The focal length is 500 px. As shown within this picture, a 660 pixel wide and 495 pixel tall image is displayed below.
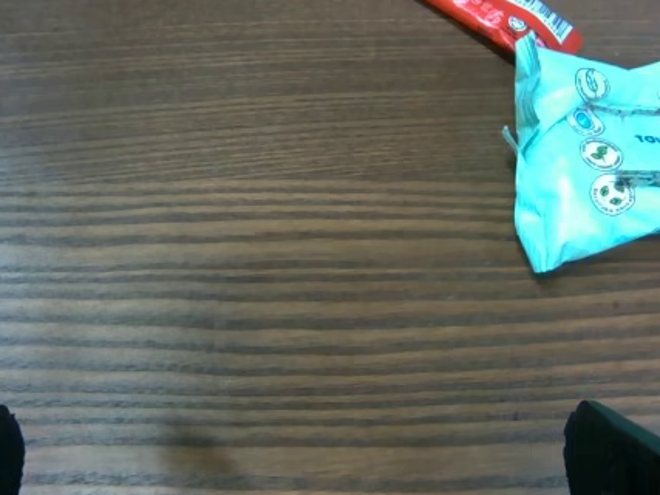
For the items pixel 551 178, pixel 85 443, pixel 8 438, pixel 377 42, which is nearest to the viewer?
pixel 8 438

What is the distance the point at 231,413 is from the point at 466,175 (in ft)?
0.404

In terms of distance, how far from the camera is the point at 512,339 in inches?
7.15

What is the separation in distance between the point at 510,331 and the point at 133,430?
0.133 metres

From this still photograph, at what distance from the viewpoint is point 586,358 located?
18.4cm

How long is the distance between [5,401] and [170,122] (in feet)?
0.361

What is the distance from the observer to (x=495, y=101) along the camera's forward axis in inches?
8.20

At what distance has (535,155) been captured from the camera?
0.583 ft

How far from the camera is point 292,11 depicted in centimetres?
20.7

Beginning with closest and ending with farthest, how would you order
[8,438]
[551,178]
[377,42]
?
1. [8,438]
2. [551,178]
3. [377,42]

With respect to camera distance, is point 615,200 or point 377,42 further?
point 377,42

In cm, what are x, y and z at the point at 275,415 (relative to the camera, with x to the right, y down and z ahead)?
(-1.8, 5.5, 16.3)

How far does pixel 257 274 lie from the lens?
0.175 metres

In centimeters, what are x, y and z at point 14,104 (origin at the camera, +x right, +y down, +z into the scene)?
(-11.6, -5.3, 17.9)

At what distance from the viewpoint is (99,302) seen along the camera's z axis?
165mm

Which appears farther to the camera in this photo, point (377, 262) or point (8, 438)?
point (377, 262)

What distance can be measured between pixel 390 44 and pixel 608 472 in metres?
0.177

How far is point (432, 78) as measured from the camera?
0.207 m

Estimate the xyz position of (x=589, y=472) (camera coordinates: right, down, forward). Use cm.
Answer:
(4.3, 3.7, 8.4)

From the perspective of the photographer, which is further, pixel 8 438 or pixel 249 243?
pixel 249 243

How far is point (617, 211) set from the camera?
17.0 centimetres

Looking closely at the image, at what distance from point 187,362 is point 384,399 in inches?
2.63

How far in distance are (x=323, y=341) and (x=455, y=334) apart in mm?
47
